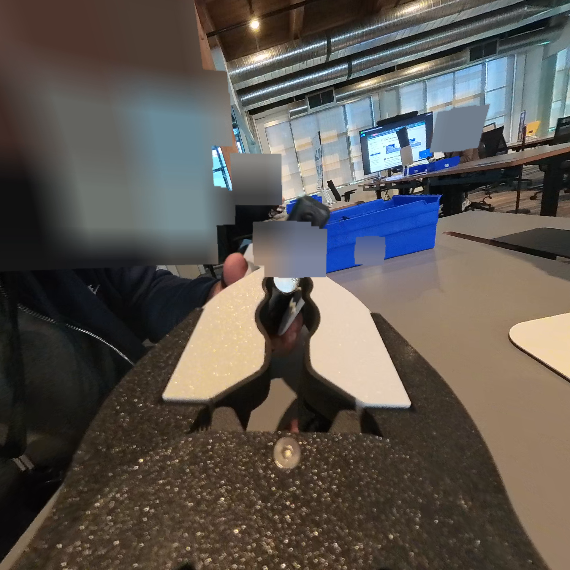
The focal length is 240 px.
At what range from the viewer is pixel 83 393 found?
25.4cm

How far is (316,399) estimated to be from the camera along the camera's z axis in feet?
0.24

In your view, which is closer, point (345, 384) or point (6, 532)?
point (345, 384)

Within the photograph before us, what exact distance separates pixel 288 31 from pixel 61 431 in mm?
5509

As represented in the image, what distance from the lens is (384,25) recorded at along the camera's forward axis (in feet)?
11.82

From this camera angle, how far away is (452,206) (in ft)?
9.25

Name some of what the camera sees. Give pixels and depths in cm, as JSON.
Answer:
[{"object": "pale mat", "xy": [543, 342], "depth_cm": 20.8}, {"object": "grey bench", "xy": [432, 293], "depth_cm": 33.5}, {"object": "blue bin", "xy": [385, 225], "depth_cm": 45.8}]

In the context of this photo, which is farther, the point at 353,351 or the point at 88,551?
the point at 353,351

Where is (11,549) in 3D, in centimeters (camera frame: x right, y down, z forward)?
(-19.6, 19.0, 17.1)

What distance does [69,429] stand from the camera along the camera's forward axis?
23.2 cm

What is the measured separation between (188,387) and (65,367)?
0.900 ft

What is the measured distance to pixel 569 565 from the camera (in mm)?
102

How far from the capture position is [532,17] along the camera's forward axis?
4.00m

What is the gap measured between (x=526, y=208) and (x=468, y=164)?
149.8 centimetres

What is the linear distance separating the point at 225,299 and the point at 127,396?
0.05 metres

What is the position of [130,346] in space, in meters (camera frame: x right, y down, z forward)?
(-0.215, 0.085, 0.334)

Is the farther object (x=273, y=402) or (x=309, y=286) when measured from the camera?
(x=273, y=402)

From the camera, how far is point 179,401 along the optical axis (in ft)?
0.20
